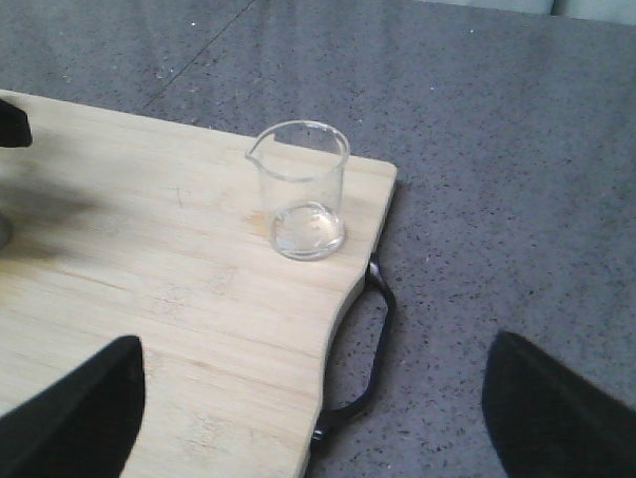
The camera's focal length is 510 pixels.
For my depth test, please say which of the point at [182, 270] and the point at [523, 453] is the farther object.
It would be the point at [182, 270].

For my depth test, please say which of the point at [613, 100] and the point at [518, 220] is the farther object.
It would be the point at [613, 100].

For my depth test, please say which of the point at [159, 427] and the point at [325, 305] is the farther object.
It would be the point at [325, 305].

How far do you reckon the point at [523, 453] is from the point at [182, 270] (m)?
Roughly 0.209 m.

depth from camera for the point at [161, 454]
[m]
Depth: 0.207 m.

